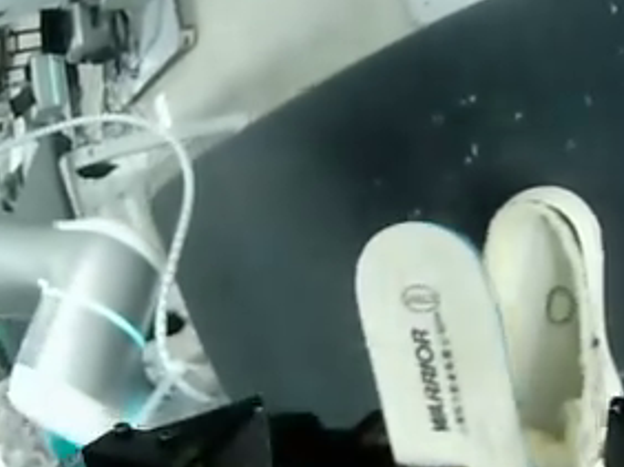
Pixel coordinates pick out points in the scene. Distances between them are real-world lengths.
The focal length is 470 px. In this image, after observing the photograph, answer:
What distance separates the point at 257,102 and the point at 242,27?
28.0cm

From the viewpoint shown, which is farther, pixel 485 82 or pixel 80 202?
pixel 80 202

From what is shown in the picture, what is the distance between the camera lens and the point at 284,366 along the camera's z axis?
59.7 centimetres

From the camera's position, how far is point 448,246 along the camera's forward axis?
6.78 inches

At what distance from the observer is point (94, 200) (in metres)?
1.278

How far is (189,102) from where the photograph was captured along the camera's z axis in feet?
6.090

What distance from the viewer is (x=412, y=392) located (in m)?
0.200

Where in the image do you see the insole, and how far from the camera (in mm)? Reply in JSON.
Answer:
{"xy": [445, 386], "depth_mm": 187}

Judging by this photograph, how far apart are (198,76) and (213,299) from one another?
1.350 metres

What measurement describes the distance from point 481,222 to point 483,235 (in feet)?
0.035

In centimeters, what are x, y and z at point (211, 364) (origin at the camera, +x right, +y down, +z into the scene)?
(-17.4, 21.1, 74.8)

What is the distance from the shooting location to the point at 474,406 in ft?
0.588

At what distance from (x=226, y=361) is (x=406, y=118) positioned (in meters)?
0.496

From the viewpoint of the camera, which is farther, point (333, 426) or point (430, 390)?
point (333, 426)

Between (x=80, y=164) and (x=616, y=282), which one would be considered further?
(x=80, y=164)

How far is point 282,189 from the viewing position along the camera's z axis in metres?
0.491

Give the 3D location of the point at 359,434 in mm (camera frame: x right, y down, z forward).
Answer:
(24, 122, 266)

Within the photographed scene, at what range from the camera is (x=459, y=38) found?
1.018 ft
